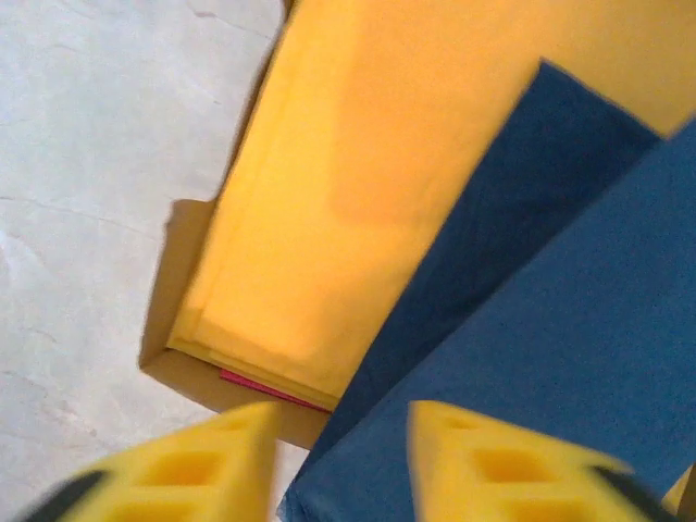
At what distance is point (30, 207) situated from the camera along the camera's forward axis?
0.653 feet

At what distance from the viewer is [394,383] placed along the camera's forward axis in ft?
0.543

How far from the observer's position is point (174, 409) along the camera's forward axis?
0.208 metres

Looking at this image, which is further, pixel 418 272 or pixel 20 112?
pixel 20 112

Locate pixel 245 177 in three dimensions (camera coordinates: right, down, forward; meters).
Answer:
(-0.038, -0.033, 0.169)

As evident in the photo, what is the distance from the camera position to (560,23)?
15.6cm

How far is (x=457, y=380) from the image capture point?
0.459ft

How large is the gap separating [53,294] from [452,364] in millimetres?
187

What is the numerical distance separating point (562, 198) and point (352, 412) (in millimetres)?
116

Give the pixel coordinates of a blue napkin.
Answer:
(566, 360)

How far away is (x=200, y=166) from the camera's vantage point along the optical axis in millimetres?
197

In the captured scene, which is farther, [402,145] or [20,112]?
[20,112]

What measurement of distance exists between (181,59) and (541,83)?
0.154 m

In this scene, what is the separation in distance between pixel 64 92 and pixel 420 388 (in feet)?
0.660

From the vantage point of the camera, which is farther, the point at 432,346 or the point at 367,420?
the point at 432,346

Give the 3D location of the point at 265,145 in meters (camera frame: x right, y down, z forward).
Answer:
(-0.030, -0.046, 0.167)

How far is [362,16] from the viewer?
15.5 centimetres

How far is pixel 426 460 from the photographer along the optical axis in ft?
0.276
